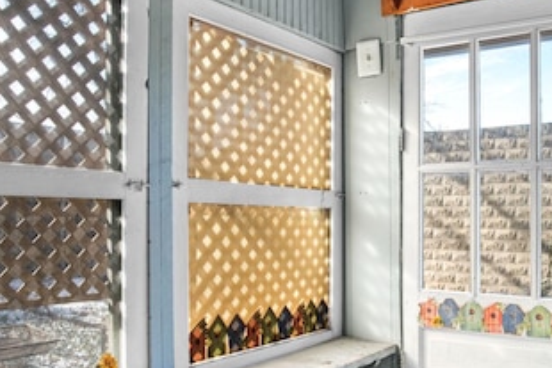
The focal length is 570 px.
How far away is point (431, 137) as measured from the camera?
229 centimetres

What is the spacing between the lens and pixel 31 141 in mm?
1560

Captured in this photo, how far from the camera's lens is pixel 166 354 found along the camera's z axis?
180 cm

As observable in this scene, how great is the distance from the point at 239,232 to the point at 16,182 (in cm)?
80

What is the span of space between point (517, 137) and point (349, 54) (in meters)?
0.87

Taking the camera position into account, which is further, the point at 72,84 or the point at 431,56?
the point at 431,56

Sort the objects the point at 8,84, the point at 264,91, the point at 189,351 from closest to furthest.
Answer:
the point at 8,84 → the point at 189,351 → the point at 264,91

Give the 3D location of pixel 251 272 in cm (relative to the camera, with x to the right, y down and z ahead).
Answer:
(-8, 34, 214)

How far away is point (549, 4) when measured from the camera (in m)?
2.00

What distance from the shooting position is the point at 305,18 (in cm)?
240

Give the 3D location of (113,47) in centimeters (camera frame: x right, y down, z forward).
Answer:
(-46, -40, 177)

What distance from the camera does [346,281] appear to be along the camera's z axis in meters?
2.52

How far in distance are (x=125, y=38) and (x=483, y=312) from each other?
5.17 feet

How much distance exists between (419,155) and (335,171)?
399 mm

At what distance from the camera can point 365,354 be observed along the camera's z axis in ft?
7.14

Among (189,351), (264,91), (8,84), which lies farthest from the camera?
(264,91)

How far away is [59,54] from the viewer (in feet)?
5.36

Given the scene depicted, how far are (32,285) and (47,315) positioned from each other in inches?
3.7

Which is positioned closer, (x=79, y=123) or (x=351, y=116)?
(x=79, y=123)

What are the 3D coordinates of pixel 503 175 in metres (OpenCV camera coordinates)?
(0.87, -0.03, 2.07)

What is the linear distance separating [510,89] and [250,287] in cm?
124

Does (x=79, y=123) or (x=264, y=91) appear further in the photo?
(x=264, y=91)

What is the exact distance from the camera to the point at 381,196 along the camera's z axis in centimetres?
241
